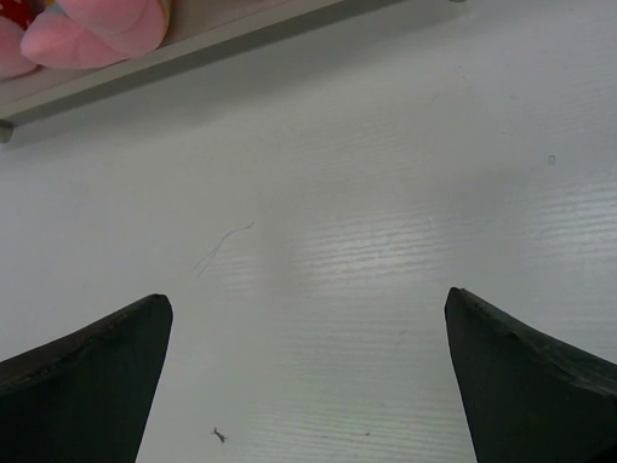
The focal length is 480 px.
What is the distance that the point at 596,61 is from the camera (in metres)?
0.27

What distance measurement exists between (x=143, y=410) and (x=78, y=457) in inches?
1.31

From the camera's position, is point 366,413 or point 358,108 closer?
point 366,413

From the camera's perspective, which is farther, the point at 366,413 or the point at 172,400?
the point at 172,400

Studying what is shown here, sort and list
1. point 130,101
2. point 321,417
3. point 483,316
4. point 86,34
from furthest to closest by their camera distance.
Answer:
1. point 130,101
2. point 321,417
3. point 86,34
4. point 483,316

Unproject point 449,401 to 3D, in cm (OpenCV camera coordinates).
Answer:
(8.5, 10.2, 28.2)

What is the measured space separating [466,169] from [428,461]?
180 millimetres

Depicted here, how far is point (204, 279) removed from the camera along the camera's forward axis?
37.0cm

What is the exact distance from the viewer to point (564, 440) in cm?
7.4

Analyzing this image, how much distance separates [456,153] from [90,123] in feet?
1.09

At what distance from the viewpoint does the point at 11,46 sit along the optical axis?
34.2 cm

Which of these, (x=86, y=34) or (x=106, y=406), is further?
(x=86, y=34)

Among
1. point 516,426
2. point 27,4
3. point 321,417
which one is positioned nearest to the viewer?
point 516,426

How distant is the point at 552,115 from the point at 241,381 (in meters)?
0.27

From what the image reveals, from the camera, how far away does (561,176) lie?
0.886 feet

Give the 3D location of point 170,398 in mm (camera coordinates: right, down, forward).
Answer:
(-107, 130, 372)

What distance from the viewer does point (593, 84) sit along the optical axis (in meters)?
0.27

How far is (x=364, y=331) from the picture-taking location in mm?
311

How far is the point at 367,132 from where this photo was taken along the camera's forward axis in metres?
0.33

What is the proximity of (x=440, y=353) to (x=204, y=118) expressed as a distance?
25.4cm

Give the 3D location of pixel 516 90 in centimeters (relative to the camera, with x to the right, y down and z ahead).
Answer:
(12.6, -8.6, 28.7)

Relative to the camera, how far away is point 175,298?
0.38 metres

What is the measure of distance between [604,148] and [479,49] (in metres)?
0.10
